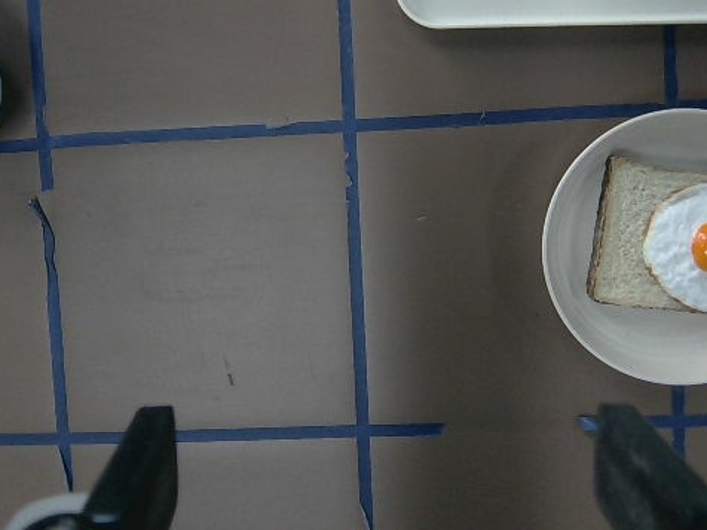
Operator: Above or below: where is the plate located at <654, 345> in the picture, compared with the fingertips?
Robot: above
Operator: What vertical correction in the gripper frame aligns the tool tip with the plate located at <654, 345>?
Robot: down 10.6 cm
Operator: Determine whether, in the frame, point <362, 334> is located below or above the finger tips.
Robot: above
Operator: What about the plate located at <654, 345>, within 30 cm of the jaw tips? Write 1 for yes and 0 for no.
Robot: 0
